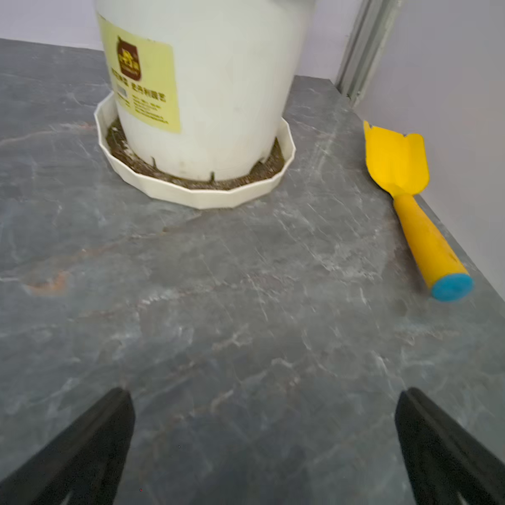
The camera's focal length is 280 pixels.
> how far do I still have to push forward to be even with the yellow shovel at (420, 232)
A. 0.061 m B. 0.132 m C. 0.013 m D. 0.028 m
B.
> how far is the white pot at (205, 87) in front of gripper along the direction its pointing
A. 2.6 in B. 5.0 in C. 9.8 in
B.
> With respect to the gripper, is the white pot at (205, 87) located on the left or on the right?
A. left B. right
A.
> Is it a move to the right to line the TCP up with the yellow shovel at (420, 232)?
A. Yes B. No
A.
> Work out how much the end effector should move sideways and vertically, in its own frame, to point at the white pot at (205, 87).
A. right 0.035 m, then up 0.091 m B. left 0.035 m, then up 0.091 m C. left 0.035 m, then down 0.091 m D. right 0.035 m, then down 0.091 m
B.
